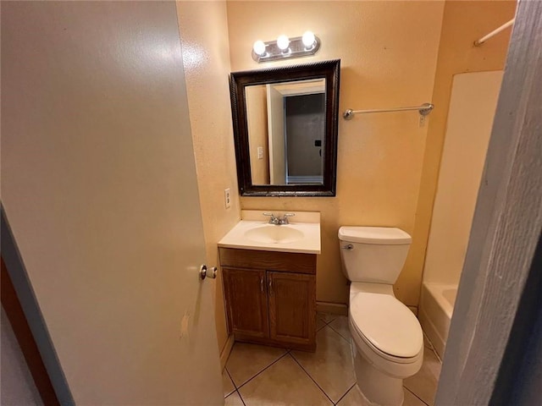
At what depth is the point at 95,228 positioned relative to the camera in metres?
0.46

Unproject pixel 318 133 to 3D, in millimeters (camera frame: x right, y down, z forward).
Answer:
(333, -495, 1554)

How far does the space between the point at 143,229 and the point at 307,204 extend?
4.17 ft

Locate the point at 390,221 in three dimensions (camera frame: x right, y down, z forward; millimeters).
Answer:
(884, 134, 1618)

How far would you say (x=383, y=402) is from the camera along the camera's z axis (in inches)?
47.9

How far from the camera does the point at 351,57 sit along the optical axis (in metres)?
1.41

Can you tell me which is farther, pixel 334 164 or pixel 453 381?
pixel 334 164

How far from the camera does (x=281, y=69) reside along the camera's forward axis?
1463 mm

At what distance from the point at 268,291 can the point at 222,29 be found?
1.72 metres

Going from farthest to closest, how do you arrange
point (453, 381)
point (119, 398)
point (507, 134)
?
point (119, 398), point (453, 381), point (507, 134)

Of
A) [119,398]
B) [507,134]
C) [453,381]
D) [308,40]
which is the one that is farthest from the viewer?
[308,40]

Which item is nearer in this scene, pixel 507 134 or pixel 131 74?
pixel 507 134

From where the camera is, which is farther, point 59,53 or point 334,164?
point 334,164

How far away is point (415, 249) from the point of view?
165 cm

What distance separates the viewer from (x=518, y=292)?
241 millimetres

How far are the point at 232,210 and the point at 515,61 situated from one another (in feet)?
4.88

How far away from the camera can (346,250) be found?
1.53 m

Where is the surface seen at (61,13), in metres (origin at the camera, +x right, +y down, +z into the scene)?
(-0.37, -0.34, 0.39)

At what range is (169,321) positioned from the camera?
0.71 meters

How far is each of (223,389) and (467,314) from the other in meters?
1.39

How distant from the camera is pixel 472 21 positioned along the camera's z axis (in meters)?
1.27

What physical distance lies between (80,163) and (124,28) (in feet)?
1.14

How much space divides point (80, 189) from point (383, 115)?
162 cm
